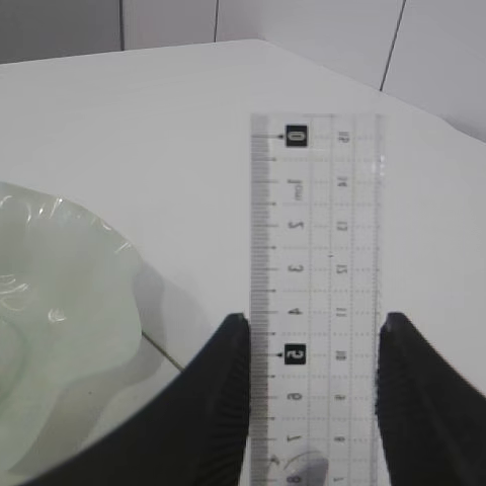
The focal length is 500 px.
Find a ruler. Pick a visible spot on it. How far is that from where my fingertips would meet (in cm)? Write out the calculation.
Where the fingertips would meet: at (312, 327), depth ≈ 12.1 cm
Ruler: at (318, 164), depth ≈ 12.3 cm
Forward = object depth − fingertip depth = 12.3 − 12.1 = 0.2 cm
Right of the fingertips ≈ 0.1 cm
Down from the fingertips ≈ -4.0 cm
Straight-line distance = √(forward² + right² + down²) = √(0.2² + 0.1² + (-4.0)²) = 4.0 cm
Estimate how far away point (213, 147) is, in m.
0.559
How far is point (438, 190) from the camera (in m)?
0.573
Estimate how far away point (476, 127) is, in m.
0.751
